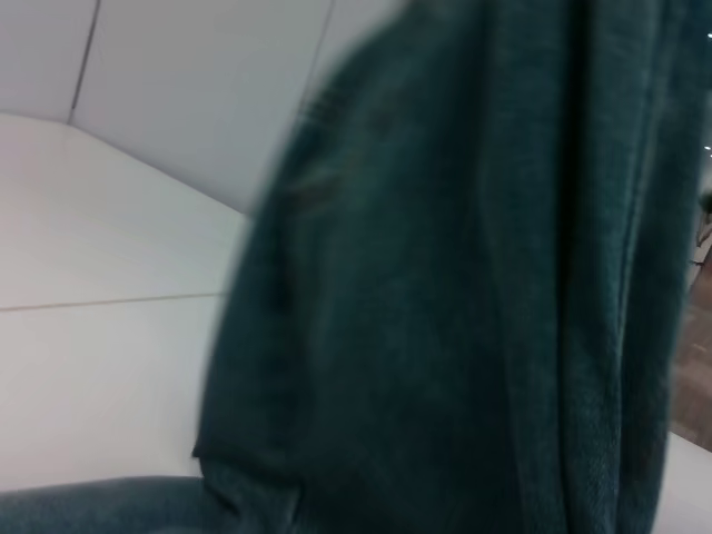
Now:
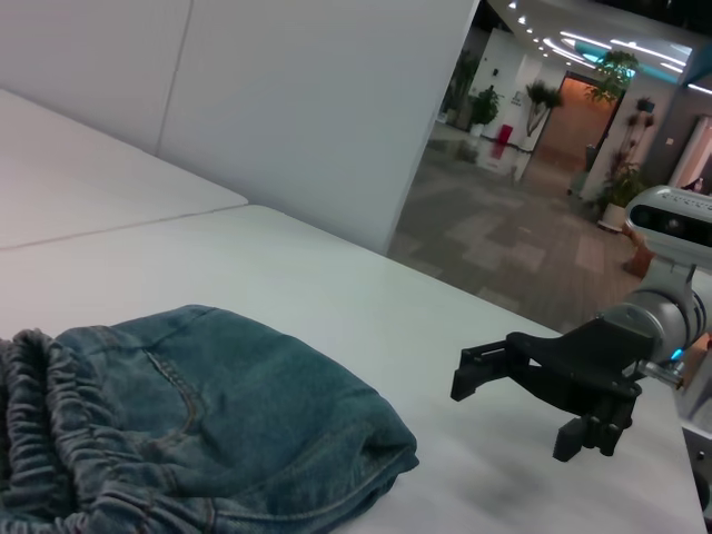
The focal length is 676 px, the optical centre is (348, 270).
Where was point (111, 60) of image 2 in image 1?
[215, 114]
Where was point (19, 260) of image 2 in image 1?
out of view
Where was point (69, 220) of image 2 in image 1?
[89, 286]
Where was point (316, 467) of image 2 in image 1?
out of view
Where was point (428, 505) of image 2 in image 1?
out of view
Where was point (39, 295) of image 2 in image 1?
out of view
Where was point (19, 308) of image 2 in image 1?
out of view
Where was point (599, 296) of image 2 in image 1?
out of view
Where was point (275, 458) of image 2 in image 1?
out of view
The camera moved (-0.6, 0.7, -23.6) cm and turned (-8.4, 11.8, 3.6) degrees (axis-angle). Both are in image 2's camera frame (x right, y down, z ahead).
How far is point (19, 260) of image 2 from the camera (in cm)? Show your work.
Match in image 1: out of view, so can't triangulate
Estimated depth ≈ 55.4 cm
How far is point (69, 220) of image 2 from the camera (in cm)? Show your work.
Match in image 1: (89, 286)
Lens distortion: small
Without the rotation = (89, 286) rotated by (8.4, -11.8, -3.6) degrees = (-91, 205)
Parallax in x = -91 - 69 = -160 px
Pixels from centre = -91 - 348 = -439 px
Depth = (focal length · move right - pixels from centre · move ahead) / parallax = (676 · (-0.6) - (-439) · (-23.6)) / (-160) = (-405.6 - 10360.4) / (-160) = -10766 / (-160) = 67.3 cm
